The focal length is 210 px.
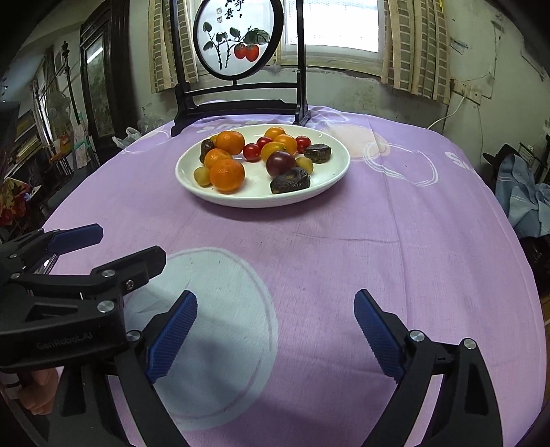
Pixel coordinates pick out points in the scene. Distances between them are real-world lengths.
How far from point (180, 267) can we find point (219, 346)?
0.091 meters

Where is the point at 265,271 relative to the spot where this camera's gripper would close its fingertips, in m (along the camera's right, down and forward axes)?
(-0.010, -0.003, 0.060)

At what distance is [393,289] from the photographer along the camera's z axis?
6.57 inches

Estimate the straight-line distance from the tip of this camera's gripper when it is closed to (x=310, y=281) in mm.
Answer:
59

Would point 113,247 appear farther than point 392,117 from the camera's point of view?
No

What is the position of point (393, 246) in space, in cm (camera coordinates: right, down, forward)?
(12.5, 1.3, 20.0)

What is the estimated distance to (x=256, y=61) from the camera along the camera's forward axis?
0.352 metres

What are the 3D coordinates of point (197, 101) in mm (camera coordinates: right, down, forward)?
(-497, -837, 1082)

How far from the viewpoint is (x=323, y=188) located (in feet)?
0.733

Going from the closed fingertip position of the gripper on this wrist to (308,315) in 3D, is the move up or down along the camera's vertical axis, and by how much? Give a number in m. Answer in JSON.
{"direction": "down", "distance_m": 0.028}

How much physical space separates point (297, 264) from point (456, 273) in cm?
17.8

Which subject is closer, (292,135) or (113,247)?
(113,247)

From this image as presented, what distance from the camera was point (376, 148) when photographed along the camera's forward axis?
34.2 cm

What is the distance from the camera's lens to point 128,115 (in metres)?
1.116

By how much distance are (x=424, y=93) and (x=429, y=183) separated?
713 millimetres

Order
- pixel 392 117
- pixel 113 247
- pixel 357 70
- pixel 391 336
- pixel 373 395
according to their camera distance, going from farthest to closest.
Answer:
pixel 392 117 > pixel 357 70 > pixel 113 247 > pixel 373 395 > pixel 391 336

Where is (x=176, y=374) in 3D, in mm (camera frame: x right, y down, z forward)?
(-77, 108, 123)

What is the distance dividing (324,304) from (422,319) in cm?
9.2

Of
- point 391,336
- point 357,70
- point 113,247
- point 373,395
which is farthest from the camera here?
point 357,70

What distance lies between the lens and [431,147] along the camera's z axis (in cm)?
35.9

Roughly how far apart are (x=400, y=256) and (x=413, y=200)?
108 millimetres

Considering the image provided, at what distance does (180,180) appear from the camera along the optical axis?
0.239 meters

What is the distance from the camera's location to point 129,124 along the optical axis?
3.774 feet

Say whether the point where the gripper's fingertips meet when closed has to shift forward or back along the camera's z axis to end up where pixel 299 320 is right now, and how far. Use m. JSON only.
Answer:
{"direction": "forward", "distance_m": 0.027}

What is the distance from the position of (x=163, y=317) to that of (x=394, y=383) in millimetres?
159

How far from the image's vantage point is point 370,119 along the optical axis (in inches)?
18.03
